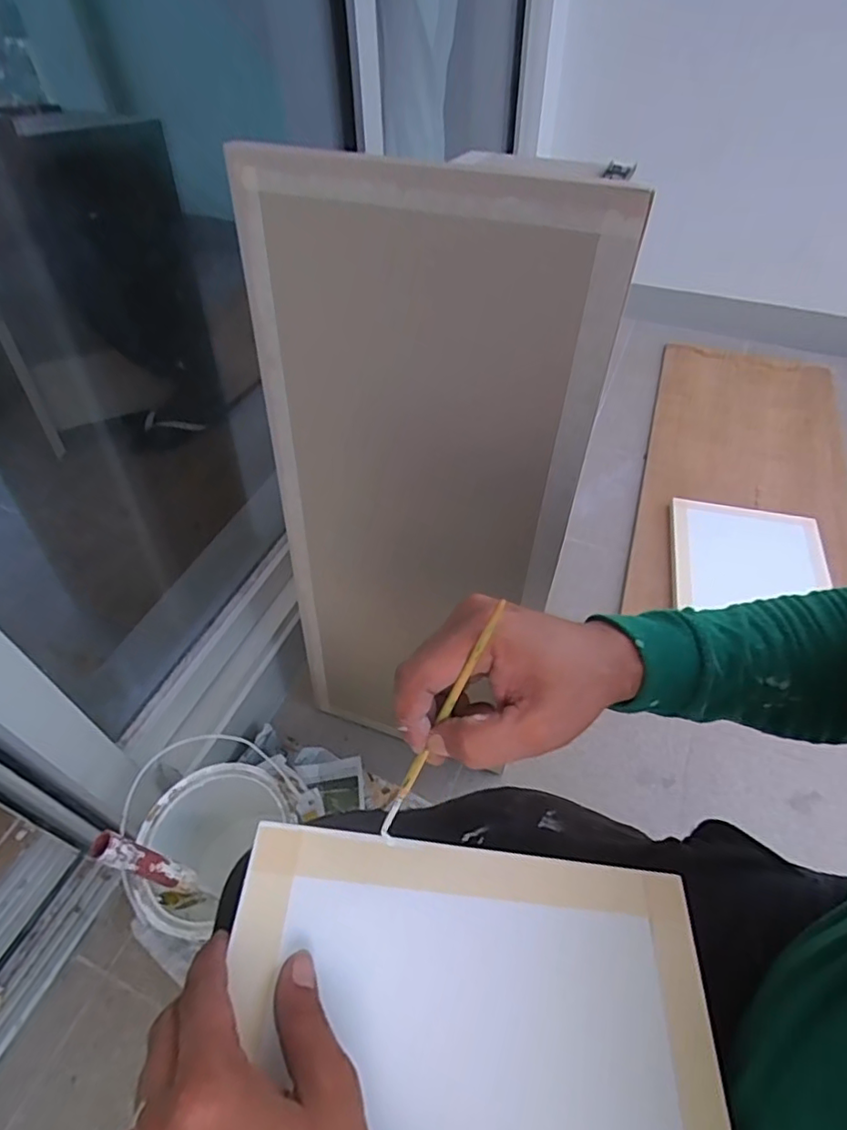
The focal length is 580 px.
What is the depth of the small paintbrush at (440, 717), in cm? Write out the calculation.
Edges: (505, 599), (381, 836)
Real size parallel to the image plane ≈ 14.2 cm
Size in pixels = √((505 - 381)² + (836 - 599)²) = 267 px
Distance = focal length · real size / size in pixels = 580 · 14.2 / 267 = 30.8 cm
